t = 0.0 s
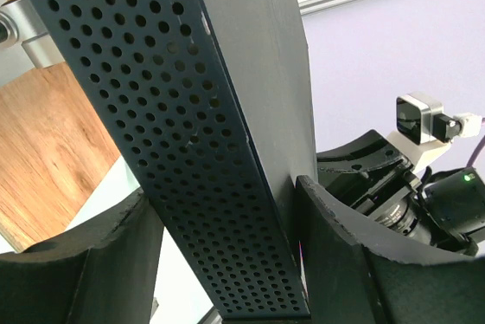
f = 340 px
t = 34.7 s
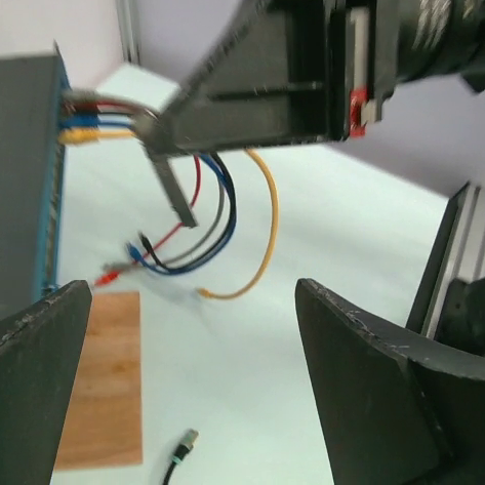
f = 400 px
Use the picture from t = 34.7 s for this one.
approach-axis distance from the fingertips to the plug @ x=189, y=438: 1.7 inches
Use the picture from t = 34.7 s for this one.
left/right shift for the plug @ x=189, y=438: 0.3 inches to the left
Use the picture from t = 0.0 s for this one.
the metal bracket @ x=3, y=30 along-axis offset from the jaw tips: 7.9 inches
